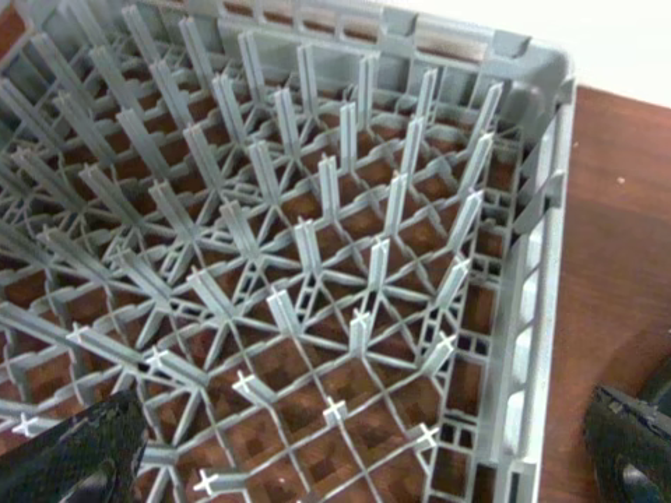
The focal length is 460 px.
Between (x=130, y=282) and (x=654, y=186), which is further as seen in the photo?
(x=654, y=186)

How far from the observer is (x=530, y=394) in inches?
9.47

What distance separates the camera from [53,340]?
0.322 m

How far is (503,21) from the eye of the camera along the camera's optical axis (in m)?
0.448

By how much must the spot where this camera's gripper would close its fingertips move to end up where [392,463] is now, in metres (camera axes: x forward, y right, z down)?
(0.216, 0.033, 0.113)

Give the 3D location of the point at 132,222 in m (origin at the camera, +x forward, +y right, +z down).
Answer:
(0.390, -0.169, -0.024)

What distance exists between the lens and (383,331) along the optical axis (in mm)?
350

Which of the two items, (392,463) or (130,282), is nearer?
(392,463)

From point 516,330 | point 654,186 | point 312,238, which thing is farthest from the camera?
point 654,186

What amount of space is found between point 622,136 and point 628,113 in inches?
1.32

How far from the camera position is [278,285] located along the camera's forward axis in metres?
0.365

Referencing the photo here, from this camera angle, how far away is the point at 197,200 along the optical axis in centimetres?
40.9

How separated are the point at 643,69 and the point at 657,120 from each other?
56 mm

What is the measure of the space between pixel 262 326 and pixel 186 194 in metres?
0.138

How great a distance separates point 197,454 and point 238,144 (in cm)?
26.2

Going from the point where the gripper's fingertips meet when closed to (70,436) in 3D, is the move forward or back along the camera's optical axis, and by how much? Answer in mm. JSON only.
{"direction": "back", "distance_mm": 19}

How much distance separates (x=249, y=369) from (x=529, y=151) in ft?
1.026

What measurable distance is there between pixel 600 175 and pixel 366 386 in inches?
11.96

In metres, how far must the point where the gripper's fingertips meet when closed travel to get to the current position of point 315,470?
0.250

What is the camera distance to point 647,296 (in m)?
0.366

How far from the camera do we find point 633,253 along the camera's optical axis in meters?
0.384

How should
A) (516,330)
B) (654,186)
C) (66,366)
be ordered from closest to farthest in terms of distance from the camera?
(516,330)
(66,366)
(654,186)

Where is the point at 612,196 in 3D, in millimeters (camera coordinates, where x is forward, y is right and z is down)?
(410, 263, -52)

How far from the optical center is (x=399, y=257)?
0.378 meters

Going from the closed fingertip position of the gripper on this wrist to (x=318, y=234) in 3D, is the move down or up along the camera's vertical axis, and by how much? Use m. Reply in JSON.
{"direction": "up", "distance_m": 0.049}

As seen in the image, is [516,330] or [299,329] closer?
[516,330]

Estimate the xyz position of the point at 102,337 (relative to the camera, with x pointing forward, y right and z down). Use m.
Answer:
(0.294, -0.145, 0.054)
